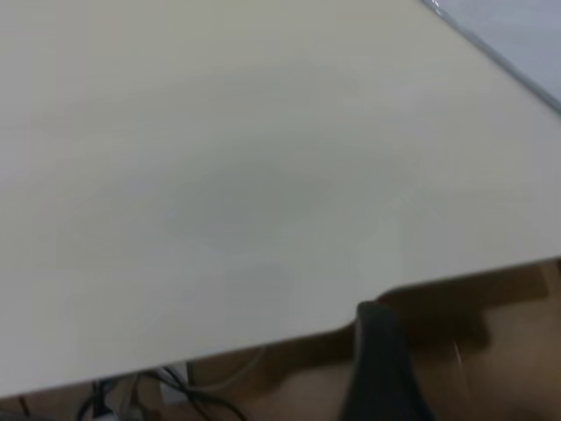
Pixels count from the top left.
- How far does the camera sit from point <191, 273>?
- Around 18 in.
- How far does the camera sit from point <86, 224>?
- Around 19 in.
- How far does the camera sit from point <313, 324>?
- Around 18 in.
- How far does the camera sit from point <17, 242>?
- Around 19 in.
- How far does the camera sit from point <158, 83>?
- Around 21 in.
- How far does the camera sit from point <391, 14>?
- Around 22 in.
